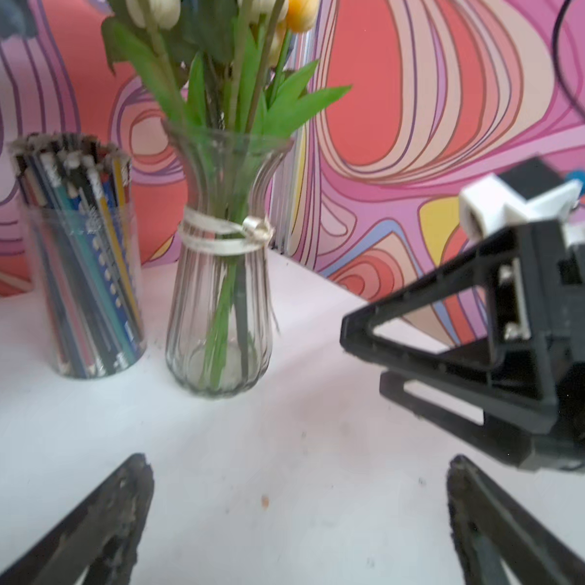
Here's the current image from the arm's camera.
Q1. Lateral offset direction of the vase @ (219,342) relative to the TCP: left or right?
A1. left

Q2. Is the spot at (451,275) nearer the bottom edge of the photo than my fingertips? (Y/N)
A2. N

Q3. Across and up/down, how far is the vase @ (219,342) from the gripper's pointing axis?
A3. 0.065 metres to the left, then 0.081 metres down

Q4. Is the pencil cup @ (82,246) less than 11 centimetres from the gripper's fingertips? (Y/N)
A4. N

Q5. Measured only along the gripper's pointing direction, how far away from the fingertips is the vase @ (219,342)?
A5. 0.172 metres

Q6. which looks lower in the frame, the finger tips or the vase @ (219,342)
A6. the finger tips

